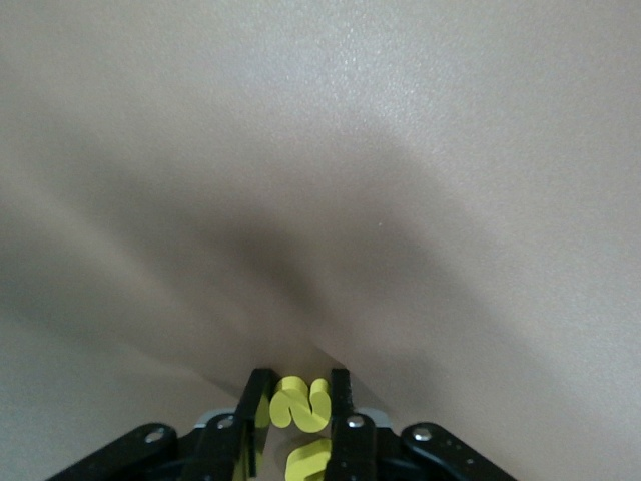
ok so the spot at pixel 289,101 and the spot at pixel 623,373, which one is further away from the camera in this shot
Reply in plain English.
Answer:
Looking at the spot at pixel 289,101 and the spot at pixel 623,373, the one further back is the spot at pixel 623,373.
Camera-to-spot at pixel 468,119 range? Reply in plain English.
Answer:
The camera sees the spot at pixel 468,119 at a depth of 12.9cm.
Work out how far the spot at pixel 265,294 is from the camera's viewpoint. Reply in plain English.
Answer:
Looking through the camera, the spot at pixel 265,294 is about 14.6cm away.
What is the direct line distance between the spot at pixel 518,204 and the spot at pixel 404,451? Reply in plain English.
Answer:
Going straight from the spot at pixel 518,204 to the spot at pixel 404,451 covers 9.0cm.
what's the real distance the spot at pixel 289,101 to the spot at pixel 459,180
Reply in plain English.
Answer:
As the crow flies, the spot at pixel 289,101 to the spot at pixel 459,180 is 6.4cm.
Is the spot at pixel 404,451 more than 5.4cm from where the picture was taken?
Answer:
yes
